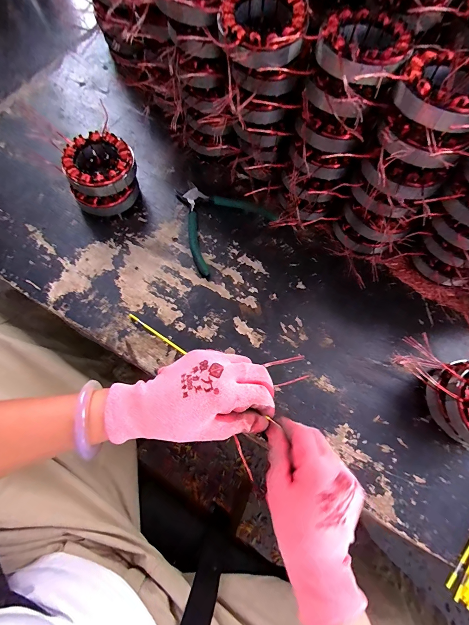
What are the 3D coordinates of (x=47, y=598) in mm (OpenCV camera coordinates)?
(-186, 284, 289)

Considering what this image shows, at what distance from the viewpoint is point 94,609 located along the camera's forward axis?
288 millimetres

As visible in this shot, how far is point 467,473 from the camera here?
0.312 m

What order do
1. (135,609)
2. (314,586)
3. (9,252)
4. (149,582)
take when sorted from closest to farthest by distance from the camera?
(314,586), (135,609), (149,582), (9,252)

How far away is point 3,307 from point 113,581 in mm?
388

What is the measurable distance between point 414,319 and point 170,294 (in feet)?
1.021

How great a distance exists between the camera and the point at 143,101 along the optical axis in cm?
47.6

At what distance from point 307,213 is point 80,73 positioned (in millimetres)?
474

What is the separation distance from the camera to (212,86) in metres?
0.372

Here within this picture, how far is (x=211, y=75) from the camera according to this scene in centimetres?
36.1

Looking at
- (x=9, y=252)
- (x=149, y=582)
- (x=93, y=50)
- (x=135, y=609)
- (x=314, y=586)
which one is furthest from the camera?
(x=93, y=50)

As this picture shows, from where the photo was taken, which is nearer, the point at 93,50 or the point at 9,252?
the point at 9,252

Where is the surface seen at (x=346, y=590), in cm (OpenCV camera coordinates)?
(8.6, 21.4, 22.5)

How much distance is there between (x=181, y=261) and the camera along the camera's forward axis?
0.395 m

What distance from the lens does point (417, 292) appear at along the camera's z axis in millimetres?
388

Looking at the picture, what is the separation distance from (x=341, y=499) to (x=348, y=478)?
17 millimetres

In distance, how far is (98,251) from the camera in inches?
15.62

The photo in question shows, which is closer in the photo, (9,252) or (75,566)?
(75,566)

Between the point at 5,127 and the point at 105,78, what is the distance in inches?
7.32

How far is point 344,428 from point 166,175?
428 millimetres

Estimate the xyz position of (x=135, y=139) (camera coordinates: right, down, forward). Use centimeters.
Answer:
(-15.9, -27.8, 46.8)

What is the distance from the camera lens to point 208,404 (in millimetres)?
246

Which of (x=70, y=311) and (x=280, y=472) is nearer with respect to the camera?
(x=280, y=472)
